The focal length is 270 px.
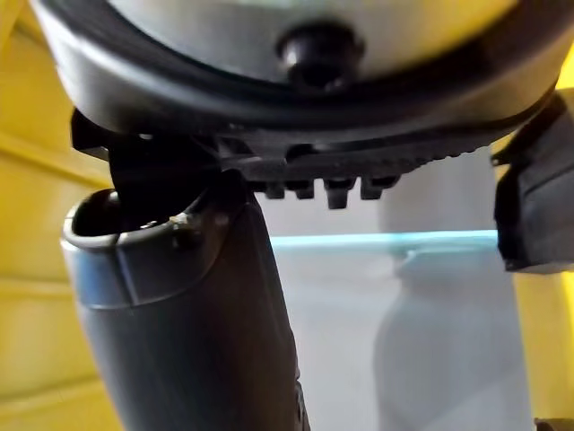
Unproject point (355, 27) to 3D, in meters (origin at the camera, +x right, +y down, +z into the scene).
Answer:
(0.011, -0.034, 0.047)

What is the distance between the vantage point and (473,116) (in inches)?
2.63

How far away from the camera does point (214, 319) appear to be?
0.062 m

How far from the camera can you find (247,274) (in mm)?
70

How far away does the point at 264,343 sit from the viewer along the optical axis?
7.3 centimetres

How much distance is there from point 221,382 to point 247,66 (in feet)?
0.229

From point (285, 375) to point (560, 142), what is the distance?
0.140m

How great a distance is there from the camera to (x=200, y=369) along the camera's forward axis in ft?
0.203

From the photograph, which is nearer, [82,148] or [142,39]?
[142,39]

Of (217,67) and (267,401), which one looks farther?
(267,401)

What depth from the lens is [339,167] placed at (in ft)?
0.288

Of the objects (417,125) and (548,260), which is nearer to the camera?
(417,125)

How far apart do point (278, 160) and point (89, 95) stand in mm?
48

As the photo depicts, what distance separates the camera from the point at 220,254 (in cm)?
6.5

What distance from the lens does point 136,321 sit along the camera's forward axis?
59mm

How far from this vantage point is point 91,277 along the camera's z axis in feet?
0.195

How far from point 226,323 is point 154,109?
0.167 feet

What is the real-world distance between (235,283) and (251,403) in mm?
33

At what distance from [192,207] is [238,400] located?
0.162 feet

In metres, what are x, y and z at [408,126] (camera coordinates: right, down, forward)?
(0.027, -0.022, 0.064)

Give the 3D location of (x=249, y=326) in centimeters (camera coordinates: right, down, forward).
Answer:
(-1.1, 2.7, 6.9)
